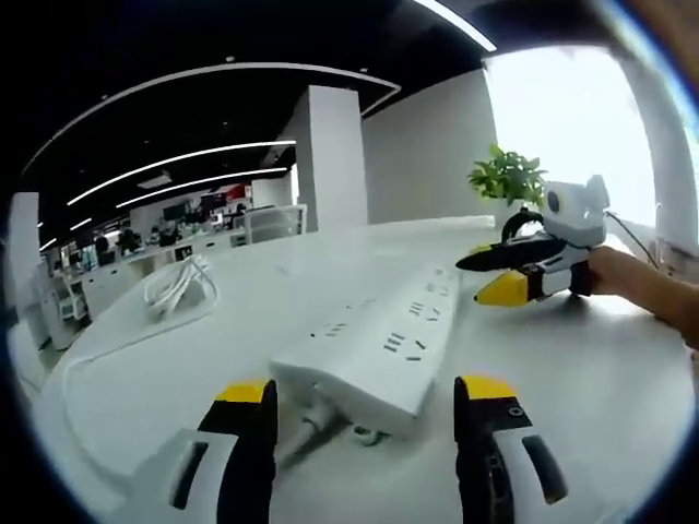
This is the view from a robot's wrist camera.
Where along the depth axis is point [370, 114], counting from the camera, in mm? roughly 2953 mm
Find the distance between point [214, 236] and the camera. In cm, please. roughly 187 cm
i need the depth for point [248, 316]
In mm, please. roughly 225 mm
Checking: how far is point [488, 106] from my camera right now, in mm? roughly 1618 mm
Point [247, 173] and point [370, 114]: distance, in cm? roughly 320 cm
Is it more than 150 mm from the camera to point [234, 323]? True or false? true
